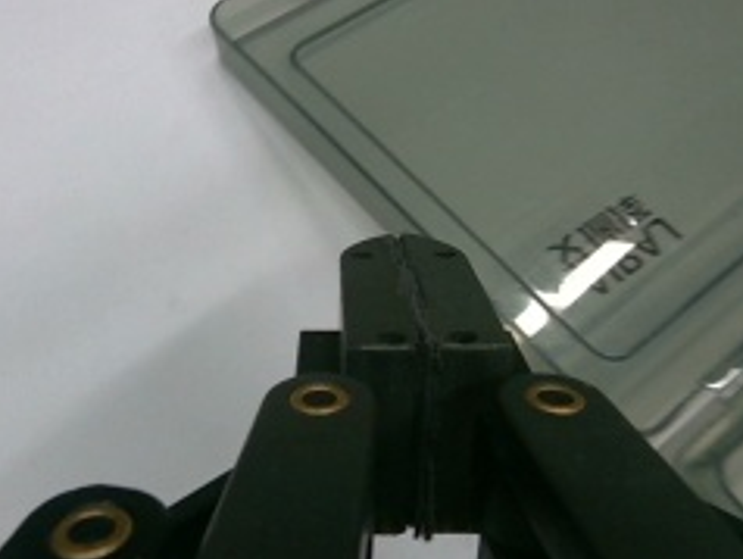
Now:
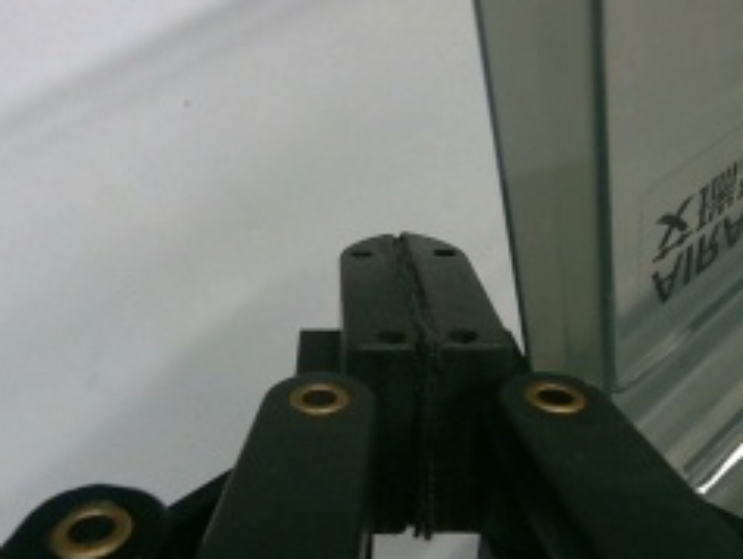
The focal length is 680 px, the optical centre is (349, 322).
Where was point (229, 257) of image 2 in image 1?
[294, 197]
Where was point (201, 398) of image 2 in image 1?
[271, 322]
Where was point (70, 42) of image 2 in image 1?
out of view
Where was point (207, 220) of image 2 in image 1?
[273, 162]
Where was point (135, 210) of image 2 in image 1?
[207, 152]
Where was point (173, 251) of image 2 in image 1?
[243, 190]
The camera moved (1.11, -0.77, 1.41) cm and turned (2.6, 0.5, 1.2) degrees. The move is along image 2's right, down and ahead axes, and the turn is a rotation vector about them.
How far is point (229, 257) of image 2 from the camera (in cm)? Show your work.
In image 1: (294, 197)
Lens distortion: small
Without the rotation = (294, 197) rotated by (-2.6, -0.5, -1.2) degrees = (286, 230)
Disparity in x = 286 - 229 = 57 px
Pixels from centre = 286 - 349 = -63 px
Depth = (focal length * move right - pixels from centre * move ahead) / disparity = (680 * 1.11 - (-63) * 1.41) / 57 = (754.8 - (-88.83)) / 57 = 843.63 / 57 = 14.8 cm
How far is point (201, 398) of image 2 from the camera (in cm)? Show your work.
In image 1: (271, 322)
Lens distortion: small
Without the rotation = (271, 322) rotated by (-2.6, -0.5, -1.2) degrees = (265, 355)
Disparity in x = 265 - 201 = 64 px
Pixels from centre = 265 - 349 = -84 px
Depth = (focal length * move right - pixels from centre * move ahead) / disparity = (680 * 1.11 - (-84) * 1.41) / 64 = (754.8 - (-118.44)) / 64 = 873.24 / 64 = 13.6 cm
